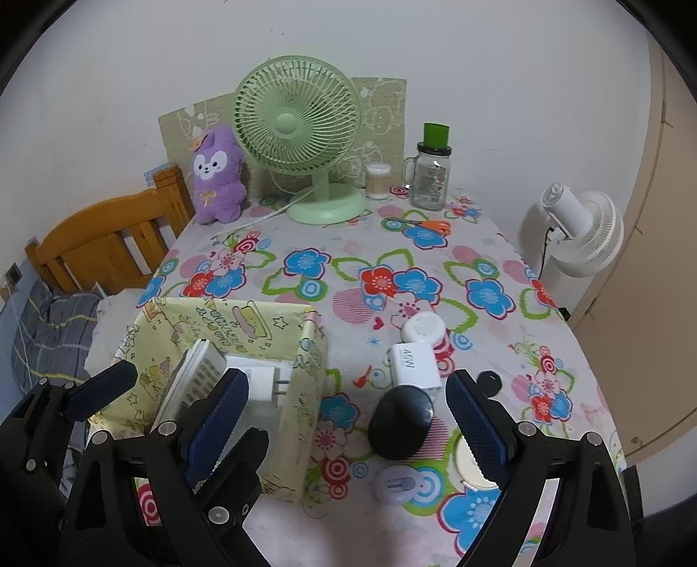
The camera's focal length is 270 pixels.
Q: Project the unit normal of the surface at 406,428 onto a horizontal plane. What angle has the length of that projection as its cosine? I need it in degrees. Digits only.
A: 65
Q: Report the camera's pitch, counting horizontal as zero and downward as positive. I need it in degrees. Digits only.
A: 43
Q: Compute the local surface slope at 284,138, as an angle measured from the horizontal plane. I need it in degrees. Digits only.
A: 77
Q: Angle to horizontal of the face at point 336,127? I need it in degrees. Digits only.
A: 81
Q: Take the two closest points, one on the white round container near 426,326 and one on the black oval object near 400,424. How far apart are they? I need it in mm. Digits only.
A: 69
